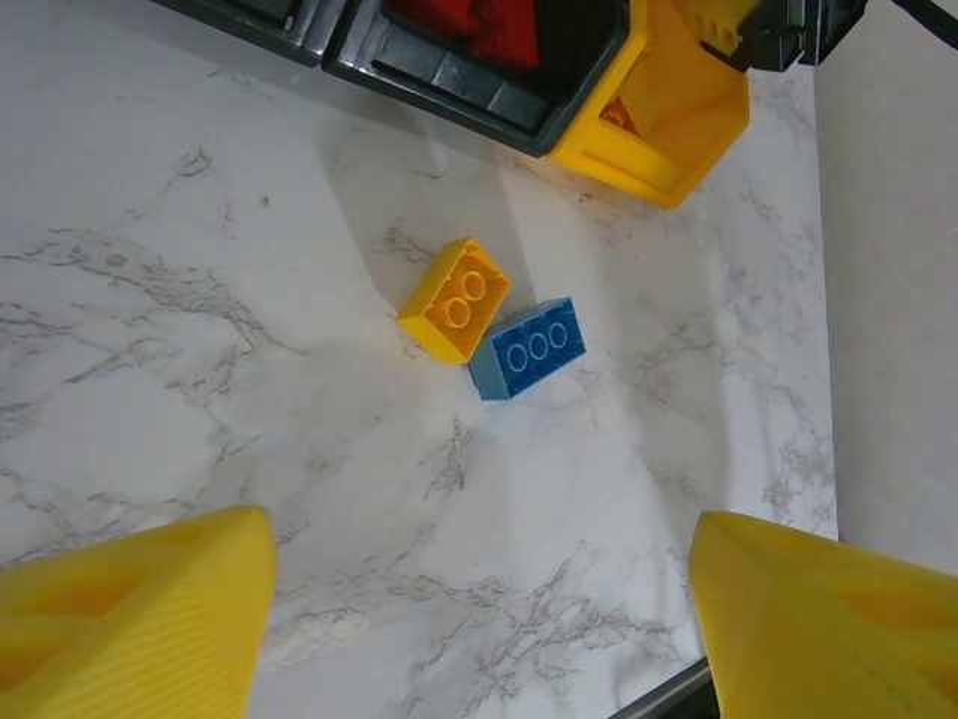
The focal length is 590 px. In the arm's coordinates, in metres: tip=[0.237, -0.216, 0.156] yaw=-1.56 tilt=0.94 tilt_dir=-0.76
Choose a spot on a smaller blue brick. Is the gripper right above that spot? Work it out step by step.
Smaller blue brick: at (520, 351)
Spot straight below the gripper: (194, 473)
Gap right in the image ≈ 0.139 m
Gap up in the image ≈ 0.052 m
Image right, in the arm's axes = (cos(yaw), sin(yaw)) = (cos(-1.56), sin(-1.56)) = (0.011, -1.000)
Image up, in the arm's axes = (-sin(yaw), cos(yaw)) = (1.000, 0.011)
Move = gap right × image right + gap up × image up = 0.139 × (0.011, -1.000) + 0.052 × (1.000, 0.011) = (0.054, -0.138) m
New position = tip + move = (0.237, -0.216) + (0.054, -0.138) = (0.291, -0.354) m
Distance to move = √(0.054² + (-0.138)²) = 0.148 m
Lined up (within 0.02 m)? 0.148 ≥ 0.02, so no
